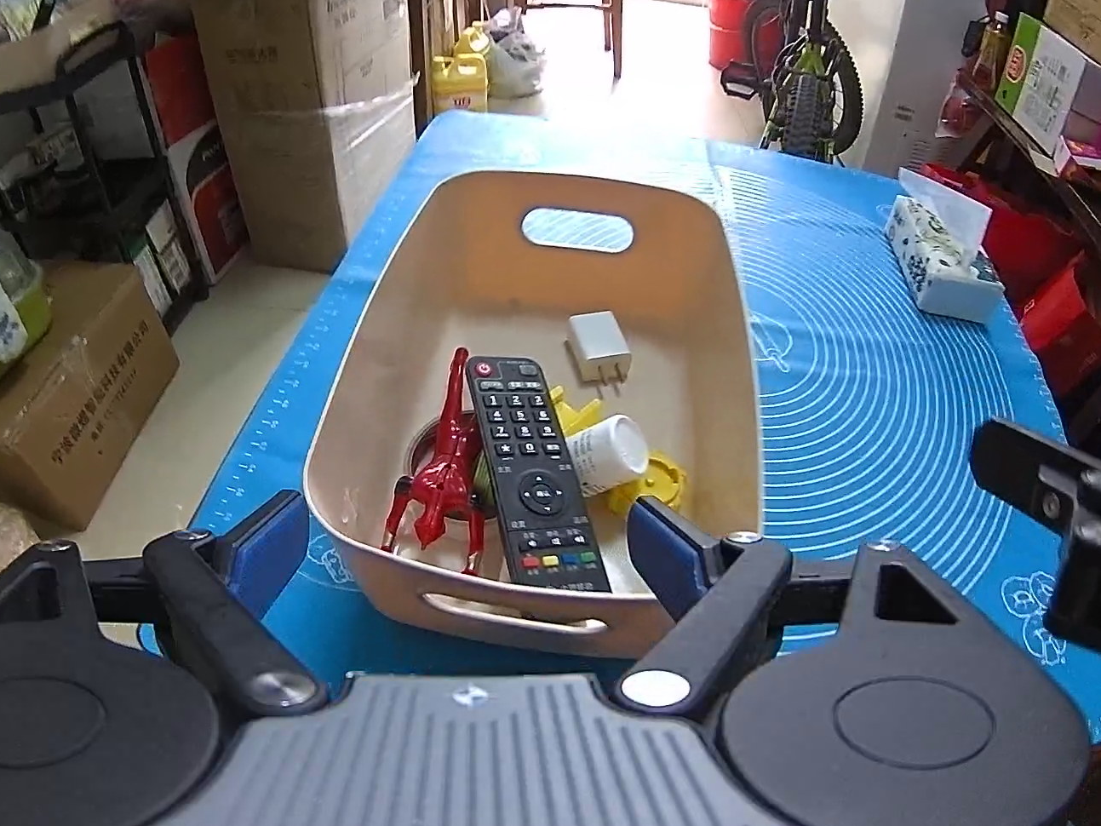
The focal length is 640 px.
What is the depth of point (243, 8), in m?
0.90
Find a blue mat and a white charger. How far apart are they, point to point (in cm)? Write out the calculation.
Blue mat: at (889, 392), depth ≈ 43.6 cm
White charger: at (596, 341), depth ≈ 45.0 cm
Difference across the image ≈ 25.2 cm
Depth difference = 45.0 - 43.6 = 1.4 cm
Distance = √(difference across the image² + depth difference²) = √(25.2² + 1.4²) = 25.2 cm
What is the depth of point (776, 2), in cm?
142.4
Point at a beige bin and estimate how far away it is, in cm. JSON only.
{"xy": [740, 341], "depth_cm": 32.8}
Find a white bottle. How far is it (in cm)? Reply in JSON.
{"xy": [606, 446], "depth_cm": 33.7}
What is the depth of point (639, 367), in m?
0.46
